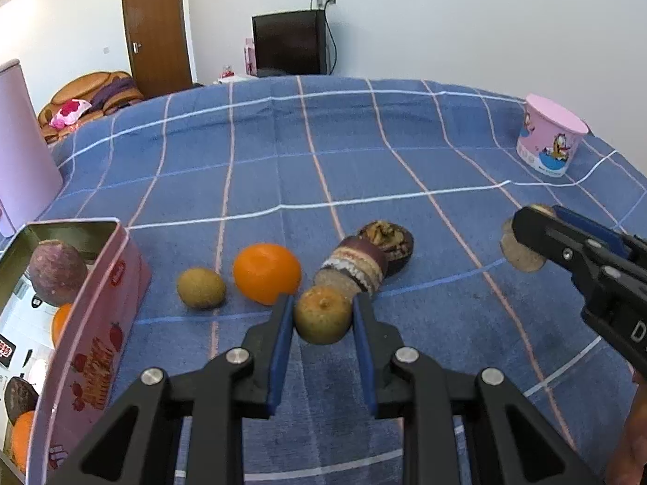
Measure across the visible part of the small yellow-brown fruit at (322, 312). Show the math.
Actual size: about 2.4 cm
Edges: (322, 285), (322, 344)
Size in the image = 344 - 285 = 59 px
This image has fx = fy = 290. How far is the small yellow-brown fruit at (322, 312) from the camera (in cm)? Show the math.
Distance from the camera = focal length * actual size / size in the image = 290 * 2.4 / 59 = 11.8 cm
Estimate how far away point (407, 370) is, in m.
0.069
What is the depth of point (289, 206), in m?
0.228
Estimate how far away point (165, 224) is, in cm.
21.2
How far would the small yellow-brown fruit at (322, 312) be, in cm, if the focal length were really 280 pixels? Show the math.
Distance from the camera = focal length * actual size / size in the image = 280 * 2.4 / 59 = 11.4 cm
